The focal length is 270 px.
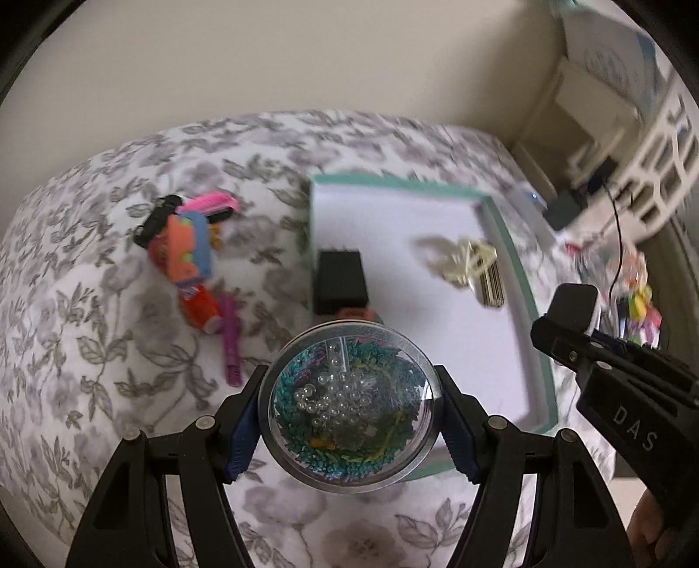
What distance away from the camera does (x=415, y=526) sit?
162 mm

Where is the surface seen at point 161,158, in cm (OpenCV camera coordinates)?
(-29.7, -22.6, 30.6)

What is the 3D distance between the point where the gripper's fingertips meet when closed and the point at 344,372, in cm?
4.0

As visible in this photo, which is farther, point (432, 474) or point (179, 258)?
point (179, 258)

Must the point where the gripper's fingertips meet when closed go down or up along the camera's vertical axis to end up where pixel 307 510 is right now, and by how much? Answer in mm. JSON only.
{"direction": "down", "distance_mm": 131}

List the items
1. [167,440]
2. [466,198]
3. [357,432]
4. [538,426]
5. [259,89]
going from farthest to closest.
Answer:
1. [259,89]
2. [466,198]
3. [538,426]
4. [357,432]
5. [167,440]

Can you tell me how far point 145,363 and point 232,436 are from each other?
198mm

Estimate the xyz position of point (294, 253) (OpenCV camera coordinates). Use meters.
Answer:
(-0.053, -0.046, 0.258)

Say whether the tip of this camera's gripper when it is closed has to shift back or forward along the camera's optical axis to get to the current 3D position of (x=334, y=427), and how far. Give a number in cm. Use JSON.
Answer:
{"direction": "back", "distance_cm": 4.1}

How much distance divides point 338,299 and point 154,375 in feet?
0.60

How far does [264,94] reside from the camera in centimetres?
34.8

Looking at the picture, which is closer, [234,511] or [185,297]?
[234,511]

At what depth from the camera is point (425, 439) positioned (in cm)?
8.9

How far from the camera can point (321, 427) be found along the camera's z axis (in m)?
0.09

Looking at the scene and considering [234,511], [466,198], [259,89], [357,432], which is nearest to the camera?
[357,432]

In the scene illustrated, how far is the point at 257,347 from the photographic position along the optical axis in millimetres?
216

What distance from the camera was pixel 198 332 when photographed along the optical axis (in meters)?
0.21

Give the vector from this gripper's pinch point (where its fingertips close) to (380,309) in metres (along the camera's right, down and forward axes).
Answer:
(0.029, -0.027, 0.111)

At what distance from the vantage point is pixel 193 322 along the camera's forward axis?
0.21m

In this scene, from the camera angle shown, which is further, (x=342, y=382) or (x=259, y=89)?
(x=259, y=89)

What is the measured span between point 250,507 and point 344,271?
214 millimetres

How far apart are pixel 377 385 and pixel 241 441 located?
51mm

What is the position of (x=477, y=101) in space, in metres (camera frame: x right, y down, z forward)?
(0.265, -0.409, 0.389)

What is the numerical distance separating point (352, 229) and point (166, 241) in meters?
0.19

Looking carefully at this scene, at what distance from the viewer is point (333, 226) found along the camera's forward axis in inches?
10.80

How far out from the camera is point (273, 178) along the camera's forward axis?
0.30m

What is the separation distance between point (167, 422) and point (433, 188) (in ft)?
1.23
